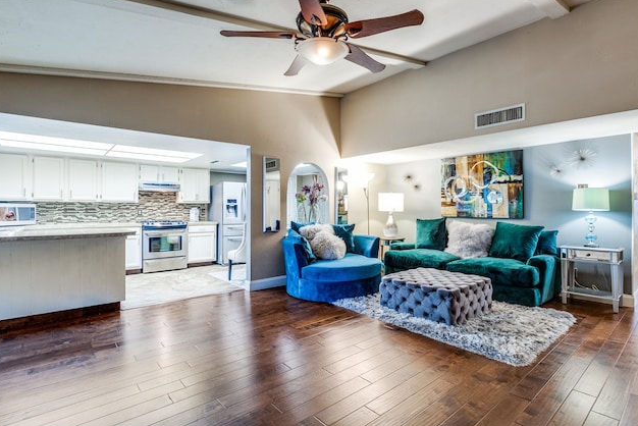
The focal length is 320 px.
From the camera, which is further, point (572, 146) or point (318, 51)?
point (572, 146)

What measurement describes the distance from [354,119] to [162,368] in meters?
4.55

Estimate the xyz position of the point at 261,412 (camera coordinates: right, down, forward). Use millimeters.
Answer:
(-340, 1175, 1886)

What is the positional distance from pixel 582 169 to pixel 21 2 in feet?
19.4

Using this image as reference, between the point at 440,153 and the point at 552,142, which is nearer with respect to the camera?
the point at 552,142

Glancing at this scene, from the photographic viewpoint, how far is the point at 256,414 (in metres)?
1.87

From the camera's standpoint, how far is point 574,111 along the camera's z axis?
3.19 meters

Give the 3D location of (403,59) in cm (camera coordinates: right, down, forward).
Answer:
(108, -197, 411)

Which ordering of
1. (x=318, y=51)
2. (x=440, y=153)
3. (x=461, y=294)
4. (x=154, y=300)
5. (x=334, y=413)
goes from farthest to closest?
(x=440, y=153), (x=154, y=300), (x=461, y=294), (x=318, y=51), (x=334, y=413)

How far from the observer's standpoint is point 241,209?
697 cm

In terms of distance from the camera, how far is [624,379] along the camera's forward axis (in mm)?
2223

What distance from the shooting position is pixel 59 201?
5559mm

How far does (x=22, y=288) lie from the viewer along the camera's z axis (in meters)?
3.34

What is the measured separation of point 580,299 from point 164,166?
727 cm

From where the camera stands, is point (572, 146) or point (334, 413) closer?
point (334, 413)

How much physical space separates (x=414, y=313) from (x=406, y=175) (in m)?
3.38

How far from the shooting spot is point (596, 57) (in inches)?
120

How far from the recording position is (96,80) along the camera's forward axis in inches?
140

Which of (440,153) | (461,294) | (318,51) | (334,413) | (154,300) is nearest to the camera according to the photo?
(334,413)

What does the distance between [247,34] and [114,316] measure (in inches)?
131

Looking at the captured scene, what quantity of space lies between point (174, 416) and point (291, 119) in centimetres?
429

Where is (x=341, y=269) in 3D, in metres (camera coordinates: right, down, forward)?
(0.30, 0.73, 4.14)

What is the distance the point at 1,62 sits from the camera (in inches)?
119
